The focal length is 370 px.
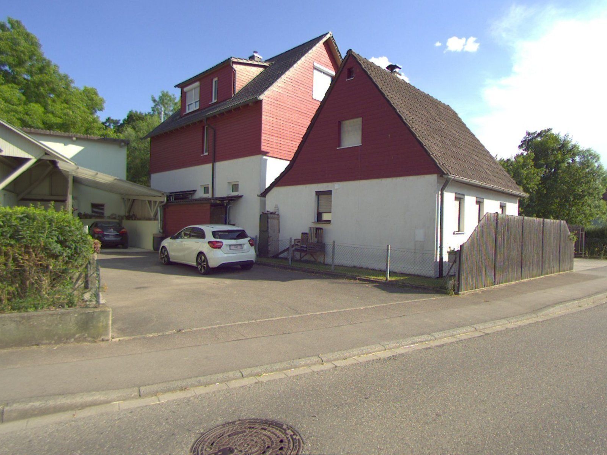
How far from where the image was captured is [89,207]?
22.3m

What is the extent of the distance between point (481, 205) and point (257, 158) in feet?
29.1

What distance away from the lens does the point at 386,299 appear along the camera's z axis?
27.7 feet

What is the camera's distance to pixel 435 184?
1039 cm

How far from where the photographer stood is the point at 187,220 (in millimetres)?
17158

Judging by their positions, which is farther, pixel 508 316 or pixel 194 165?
pixel 194 165

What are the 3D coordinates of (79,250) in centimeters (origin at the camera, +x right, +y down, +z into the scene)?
(-307, 30, 510)

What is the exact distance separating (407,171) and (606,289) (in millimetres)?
6156

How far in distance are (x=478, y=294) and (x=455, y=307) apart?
1686 mm

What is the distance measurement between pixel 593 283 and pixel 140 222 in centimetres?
2015

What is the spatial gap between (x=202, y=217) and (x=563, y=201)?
37.9 meters

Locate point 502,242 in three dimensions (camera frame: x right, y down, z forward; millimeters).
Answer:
(5386, 382, 10114)

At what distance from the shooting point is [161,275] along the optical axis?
12.1 m

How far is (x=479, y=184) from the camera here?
38.9 ft

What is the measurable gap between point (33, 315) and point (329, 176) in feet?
31.4

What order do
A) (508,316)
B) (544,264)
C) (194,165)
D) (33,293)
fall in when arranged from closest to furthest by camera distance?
(33,293), (508,316), (544,264), (194,165)

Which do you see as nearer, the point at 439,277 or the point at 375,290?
the point at 375,290

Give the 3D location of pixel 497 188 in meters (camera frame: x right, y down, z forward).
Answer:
(6.82, -1.33, 13.18)

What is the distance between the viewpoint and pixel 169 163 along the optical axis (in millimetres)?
21127

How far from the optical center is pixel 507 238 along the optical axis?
34.2 ft

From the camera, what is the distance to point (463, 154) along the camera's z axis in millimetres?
13448

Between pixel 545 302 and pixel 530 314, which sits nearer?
pixel 530 314

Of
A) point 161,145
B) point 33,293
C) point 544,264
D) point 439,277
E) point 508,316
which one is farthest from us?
point 161,145
